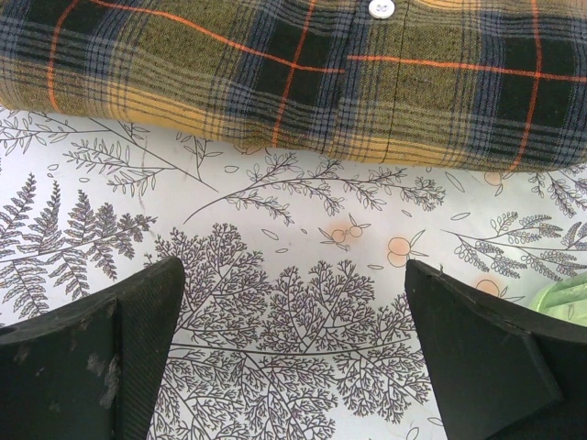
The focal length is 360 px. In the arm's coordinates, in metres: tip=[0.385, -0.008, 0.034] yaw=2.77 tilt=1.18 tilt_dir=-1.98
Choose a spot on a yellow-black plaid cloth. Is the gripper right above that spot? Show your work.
Yellow-black plaid cloth: pixel (293, 74)
Spot straight below the gripper: (289, 274)
Gap right in the picture ≈ 0.001 m
Gap up in the picture ≈ 0.092 m
Picture right, in the arm's axes = (cos(yaw), sin(yaw)) = (cos(2.77), sin(2.77)) = (-0.932, 0.363)
Picture up, in the arm's axes = (-sin(yaw), cos(yaw)) = (-0.363, -0.932)
Move = gap right × picture right + gap up × picture up = 0.001 × (-0.932, 0.363) + 0.092 × (-0.363, -0.932) = (-0.034, -0.085) m
Goal = tip + move = (0.385, -0.008) + (-0.034, -0.085) = (0.351, -0.093) m
Length of the move = √((-0.034)² + (-0.085)²) = 0.092 m
Lined up (within 0.02 m)? 0.092 ≥ 0.02, so no
